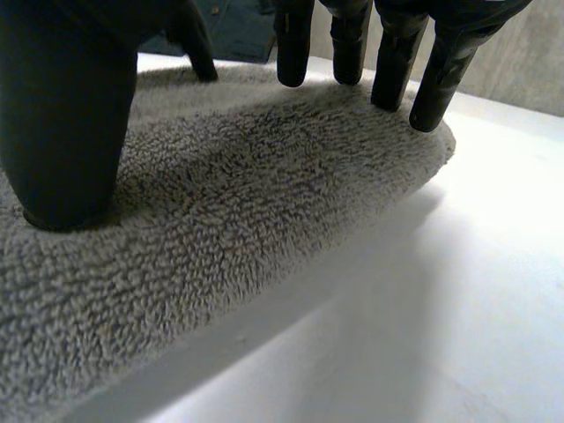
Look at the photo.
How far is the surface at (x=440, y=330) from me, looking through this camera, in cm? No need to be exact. 13
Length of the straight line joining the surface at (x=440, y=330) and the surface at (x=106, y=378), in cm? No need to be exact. 12
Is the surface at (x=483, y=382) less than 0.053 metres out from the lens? Nope.
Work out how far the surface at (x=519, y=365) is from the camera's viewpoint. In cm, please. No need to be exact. 12
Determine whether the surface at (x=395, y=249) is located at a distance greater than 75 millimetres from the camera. Yep.
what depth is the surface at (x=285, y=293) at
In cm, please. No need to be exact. 14
